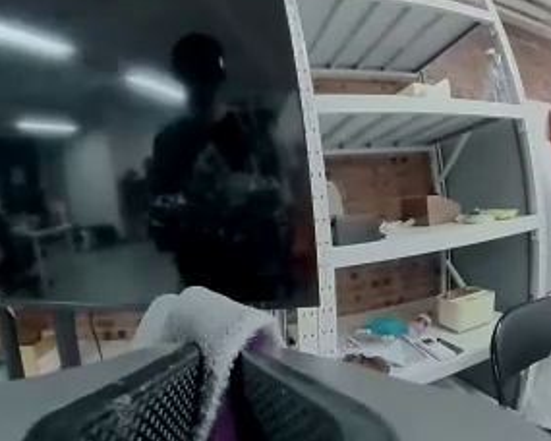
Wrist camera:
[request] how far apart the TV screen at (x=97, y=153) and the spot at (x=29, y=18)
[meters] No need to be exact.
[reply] 0.36 meters
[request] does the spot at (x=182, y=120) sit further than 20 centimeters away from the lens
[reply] yes
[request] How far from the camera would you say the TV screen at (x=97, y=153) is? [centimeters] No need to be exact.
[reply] 40 centimeters
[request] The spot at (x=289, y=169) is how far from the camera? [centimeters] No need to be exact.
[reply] 40 centimeters
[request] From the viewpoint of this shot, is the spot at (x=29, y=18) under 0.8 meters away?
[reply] yes
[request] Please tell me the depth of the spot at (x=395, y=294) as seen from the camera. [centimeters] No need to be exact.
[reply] 163 centimeters
